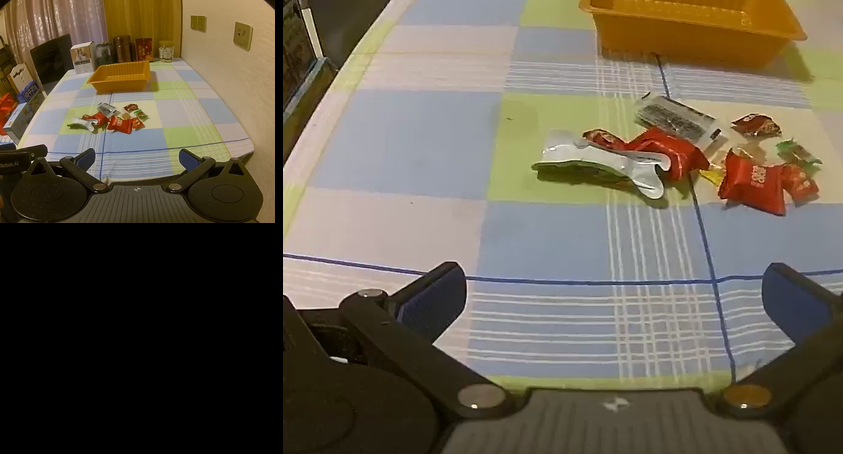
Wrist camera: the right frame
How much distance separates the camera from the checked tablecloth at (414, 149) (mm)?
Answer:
407
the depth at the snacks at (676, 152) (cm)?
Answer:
37.4
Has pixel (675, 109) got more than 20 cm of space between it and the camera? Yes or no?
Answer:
yes
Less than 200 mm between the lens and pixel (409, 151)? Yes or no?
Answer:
no
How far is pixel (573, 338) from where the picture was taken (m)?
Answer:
0.303
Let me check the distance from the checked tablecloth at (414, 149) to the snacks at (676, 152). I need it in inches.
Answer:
9.4
